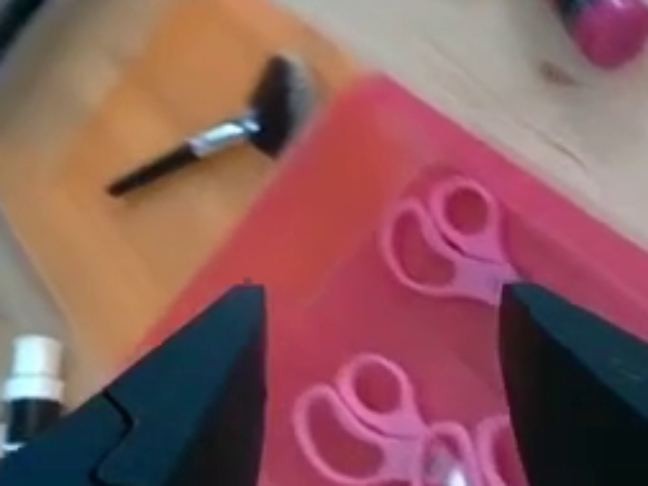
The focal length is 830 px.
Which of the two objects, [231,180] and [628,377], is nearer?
[628,377]

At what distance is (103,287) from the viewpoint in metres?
0.506

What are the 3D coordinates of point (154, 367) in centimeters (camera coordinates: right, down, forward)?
(-1.6, 1.2, 8.0)

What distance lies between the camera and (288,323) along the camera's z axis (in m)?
0.416

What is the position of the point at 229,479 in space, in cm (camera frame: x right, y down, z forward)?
(-0.9, 2.2, 8.0)

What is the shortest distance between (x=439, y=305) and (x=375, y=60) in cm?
14.9

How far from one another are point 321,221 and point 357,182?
0.081 feet

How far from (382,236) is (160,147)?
0.188m

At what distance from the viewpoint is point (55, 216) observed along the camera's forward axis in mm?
556

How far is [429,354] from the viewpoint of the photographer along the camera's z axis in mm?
369

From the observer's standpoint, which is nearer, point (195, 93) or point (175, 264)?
point (175, 264)

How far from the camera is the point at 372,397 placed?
37.2cm

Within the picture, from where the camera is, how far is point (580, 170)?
0.362 metres

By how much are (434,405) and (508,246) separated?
0.247 ft

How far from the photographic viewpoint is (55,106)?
0.582m

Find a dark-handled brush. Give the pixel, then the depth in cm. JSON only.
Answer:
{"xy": [203, 136], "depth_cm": 48.4}

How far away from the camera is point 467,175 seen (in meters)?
0.387
